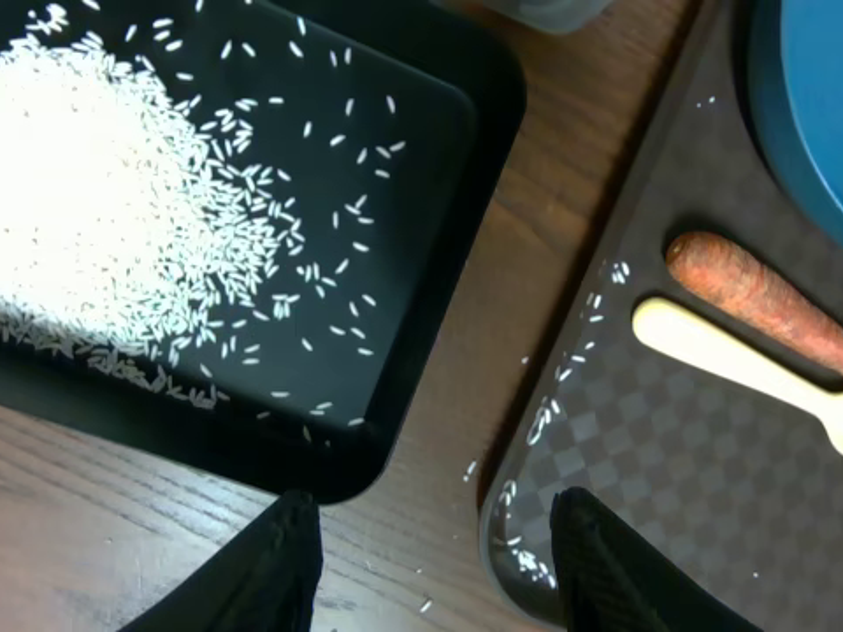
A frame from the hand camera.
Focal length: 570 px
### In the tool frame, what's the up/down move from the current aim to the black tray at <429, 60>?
6.4 cm up

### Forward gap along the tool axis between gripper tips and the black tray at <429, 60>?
Around 18.8 cm

